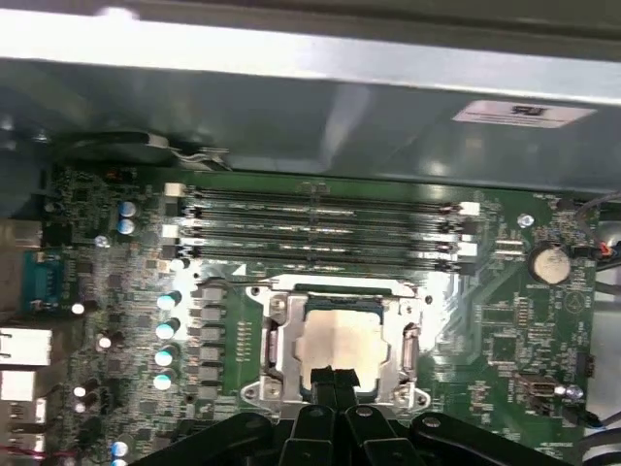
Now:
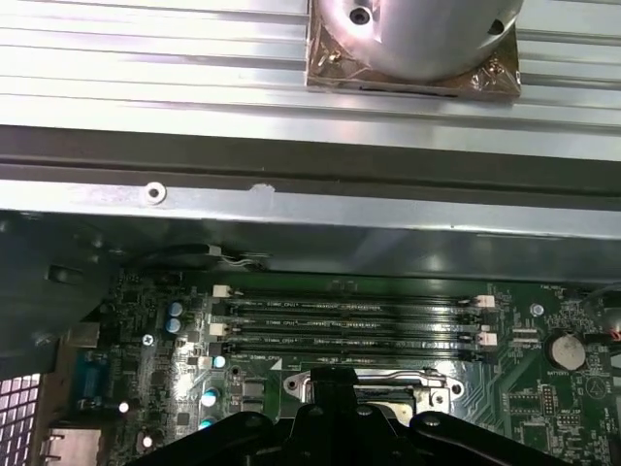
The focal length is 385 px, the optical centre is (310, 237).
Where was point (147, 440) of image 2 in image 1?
[104, 340]
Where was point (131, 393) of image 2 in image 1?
[88, 295]
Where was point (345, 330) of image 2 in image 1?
[314, 236]
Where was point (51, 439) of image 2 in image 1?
[2, 338]
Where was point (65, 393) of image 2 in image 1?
[13, 293]
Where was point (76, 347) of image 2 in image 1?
[19, 246]
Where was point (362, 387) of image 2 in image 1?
[329, 295]
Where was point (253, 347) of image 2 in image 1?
[214, 251]
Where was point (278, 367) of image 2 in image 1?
[241, 272]
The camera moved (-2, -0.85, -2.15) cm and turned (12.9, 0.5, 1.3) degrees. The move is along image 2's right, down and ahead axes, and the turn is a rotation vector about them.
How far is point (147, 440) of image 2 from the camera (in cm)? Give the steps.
Same point in image 1: (104, 340)
Lens distortion: small
With the camera's turn undone = (104, 340) rotated by (-12.9, -0.5, -1.3) degrees = (84, 447)
Parallax in x = 84 - 147 = -63 px
Pixels from centre = 84 - 310 = -226 px
Depth = (focal length × move right - pixels from centre × move ahead) / parallax = (385 × (-2) - (-226) × (-2.15)) / (-63) = (-770 - 485.9) / (-63) = -1255.9 / (-63) = 19.9 cm
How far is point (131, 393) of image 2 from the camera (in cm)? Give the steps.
Same point in image 1: (88, 295)
Lens distortion: small
With the camera's turn undone = (88, 295) rotated by (-12.9, -0.5, -1.3) degrees = (71, 395)
Parallax in x = 71 - 131 = -60 px
Pixels from centre = 71 - 310 = -239 px
Depth = (focal length × move right - pixels from centre × move ahead) / parallax = (385 × (-2) - (-239) × (-2.15)) / (-60) = (-770 - 513.85) / (-60) = -1283.85 / (-60) = 21.4 cm
